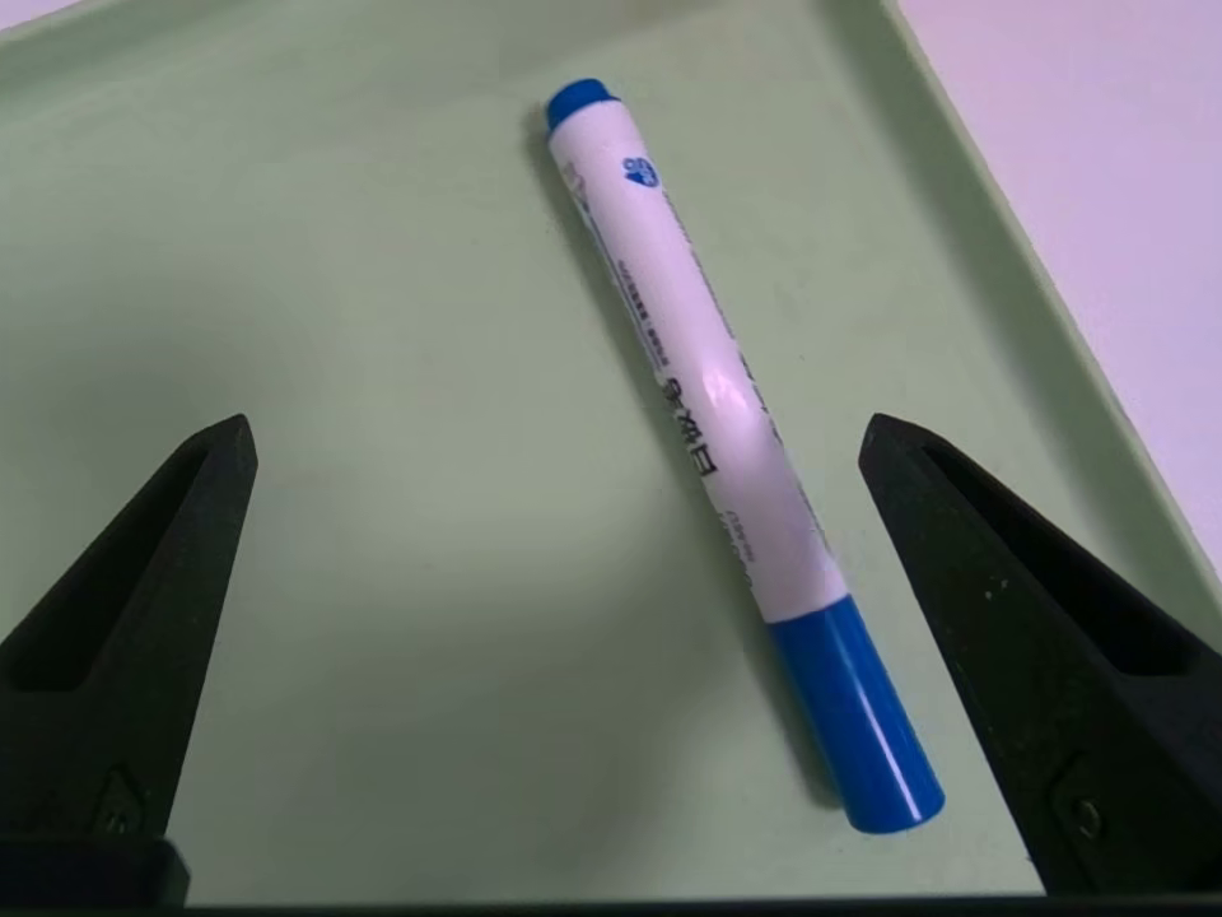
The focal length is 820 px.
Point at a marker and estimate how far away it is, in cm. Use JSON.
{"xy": [703, 371], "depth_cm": 14.7}
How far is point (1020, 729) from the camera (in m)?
0.086
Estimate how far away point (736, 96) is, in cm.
17.3
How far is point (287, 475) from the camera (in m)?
0.160
